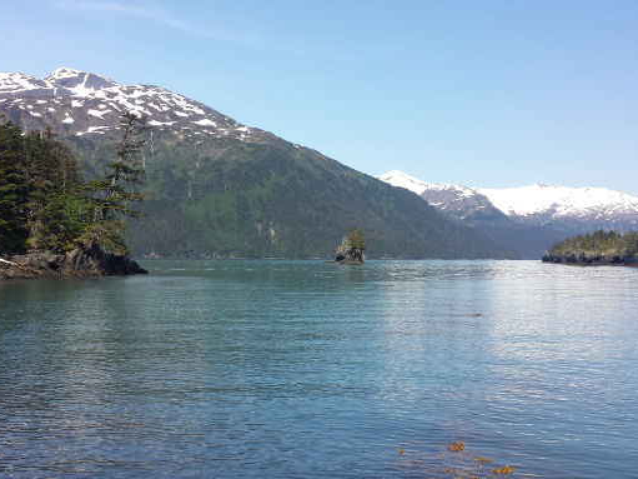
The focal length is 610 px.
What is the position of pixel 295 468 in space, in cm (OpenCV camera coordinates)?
(-88, 849, 2272)

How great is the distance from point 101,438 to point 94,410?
487cm

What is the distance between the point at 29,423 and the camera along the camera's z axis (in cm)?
2811

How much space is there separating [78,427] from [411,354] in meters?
27.8

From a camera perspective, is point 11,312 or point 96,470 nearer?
point 96,470

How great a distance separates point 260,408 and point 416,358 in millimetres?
18728

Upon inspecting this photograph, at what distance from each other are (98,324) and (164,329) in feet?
26.0

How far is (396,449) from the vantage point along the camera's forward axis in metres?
25.0

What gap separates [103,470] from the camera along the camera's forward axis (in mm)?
22268

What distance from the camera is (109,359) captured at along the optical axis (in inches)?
1764

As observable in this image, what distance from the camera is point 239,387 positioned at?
36364 millimetres

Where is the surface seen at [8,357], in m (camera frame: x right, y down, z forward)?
(-22.71, 8.59, 44.37)

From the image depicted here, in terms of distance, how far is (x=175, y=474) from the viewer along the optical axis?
865 inches

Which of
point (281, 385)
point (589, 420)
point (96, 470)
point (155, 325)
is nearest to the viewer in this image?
point (96, 470)

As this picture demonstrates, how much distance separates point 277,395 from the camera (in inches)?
1348

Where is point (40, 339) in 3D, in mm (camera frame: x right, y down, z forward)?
(-24272, 8732, 53004)

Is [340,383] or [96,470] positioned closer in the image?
[96,470]

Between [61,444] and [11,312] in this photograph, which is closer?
[61,444]

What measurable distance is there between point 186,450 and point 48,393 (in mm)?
13520

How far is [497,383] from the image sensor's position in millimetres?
37982

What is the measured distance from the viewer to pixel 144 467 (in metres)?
22.7

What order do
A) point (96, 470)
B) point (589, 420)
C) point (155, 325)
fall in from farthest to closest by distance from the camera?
1. point (155, 325)
2. point (589, 420)
3. point (96, 470)

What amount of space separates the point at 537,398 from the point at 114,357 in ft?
98.2
